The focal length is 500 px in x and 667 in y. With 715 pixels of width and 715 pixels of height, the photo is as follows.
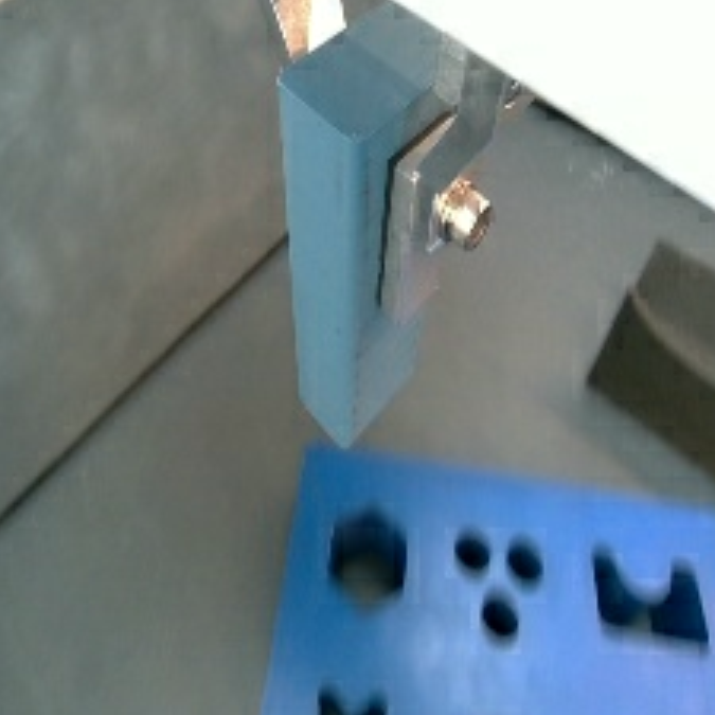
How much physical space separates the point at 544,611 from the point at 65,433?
12.43 inches

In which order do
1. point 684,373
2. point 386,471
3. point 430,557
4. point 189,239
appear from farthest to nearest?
1. point 189,239
2. point 684,373
3. point 386,471
4. point 430,557

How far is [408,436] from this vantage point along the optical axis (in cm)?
35.3

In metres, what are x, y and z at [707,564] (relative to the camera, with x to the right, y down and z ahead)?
(0.179, 0.079, 0.262)

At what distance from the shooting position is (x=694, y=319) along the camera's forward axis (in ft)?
1.267

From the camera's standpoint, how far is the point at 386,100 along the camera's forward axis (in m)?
0.118

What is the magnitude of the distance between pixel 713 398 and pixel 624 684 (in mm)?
156

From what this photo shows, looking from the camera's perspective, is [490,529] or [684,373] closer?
[490,529]

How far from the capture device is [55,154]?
1.096 ft

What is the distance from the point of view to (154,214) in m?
0.372

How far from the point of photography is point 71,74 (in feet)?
1.122

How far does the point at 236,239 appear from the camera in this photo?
0.412 meters

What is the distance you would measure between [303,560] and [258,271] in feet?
0.735

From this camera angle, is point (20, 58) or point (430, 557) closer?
point (430, 557)

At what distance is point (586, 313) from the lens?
0.408 metres

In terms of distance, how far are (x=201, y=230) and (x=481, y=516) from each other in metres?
0.267

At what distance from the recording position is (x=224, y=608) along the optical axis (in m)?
0.296

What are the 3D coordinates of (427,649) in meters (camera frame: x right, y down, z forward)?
(0.033, 0.105, 0.240)

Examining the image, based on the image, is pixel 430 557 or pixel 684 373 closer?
pixel 430 557

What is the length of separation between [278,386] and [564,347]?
22.1 cm

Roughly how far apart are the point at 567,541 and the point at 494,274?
20.5 centimetres

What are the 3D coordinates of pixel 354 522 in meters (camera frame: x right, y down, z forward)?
(-0.002, 0.069, 0.278)

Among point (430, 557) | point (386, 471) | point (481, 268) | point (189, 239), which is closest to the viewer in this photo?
point (430, 557)
